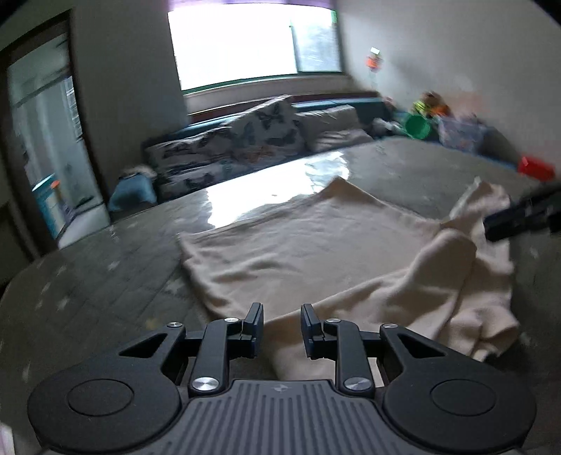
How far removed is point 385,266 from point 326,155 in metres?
0.45

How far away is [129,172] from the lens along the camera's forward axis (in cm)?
138.8

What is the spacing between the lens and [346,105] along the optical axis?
2.06m

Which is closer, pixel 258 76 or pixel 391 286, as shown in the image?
pixel 391 286

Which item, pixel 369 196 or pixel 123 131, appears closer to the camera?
pixel 369 196

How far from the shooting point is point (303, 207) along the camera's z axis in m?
0.38

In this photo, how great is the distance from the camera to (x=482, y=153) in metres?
1.53

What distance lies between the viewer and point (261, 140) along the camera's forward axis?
174.1 centimetres

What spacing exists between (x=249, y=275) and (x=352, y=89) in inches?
129.91

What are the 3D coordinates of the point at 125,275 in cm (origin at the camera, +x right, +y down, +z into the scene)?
(-21.0, 3.8, 30.5)

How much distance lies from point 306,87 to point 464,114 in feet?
5.66

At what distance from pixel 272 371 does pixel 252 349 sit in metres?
0.08

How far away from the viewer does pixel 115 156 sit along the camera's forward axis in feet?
5.15

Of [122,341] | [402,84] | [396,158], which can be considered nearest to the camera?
[122,341]

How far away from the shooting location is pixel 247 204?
1.399ft

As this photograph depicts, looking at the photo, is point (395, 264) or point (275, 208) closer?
point (395, 264)

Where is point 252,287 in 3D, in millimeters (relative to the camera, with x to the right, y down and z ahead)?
(-29, 40, 256)

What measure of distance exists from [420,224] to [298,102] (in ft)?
7.64

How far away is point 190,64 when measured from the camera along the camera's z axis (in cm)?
204.8

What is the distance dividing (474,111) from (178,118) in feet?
7.97

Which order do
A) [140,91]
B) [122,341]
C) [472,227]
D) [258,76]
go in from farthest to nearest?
[258,76] > [140,91] > [472,227] > [122,341]

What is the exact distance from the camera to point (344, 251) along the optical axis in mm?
284

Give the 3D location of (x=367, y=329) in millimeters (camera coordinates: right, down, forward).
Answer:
(67, 65, 190)
